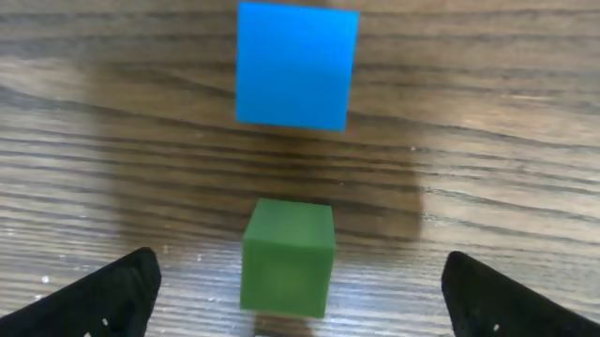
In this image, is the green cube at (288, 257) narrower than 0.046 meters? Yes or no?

Yes.

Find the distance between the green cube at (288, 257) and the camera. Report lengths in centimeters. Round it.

Roughly 9 centimeters from the viewpoint.

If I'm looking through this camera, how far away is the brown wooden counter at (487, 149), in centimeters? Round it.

About 10 centimeters from the camera.

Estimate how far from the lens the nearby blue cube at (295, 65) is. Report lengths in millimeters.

73 millimeters.

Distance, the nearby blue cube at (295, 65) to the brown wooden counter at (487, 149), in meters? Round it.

Roughly 0.07 meters.

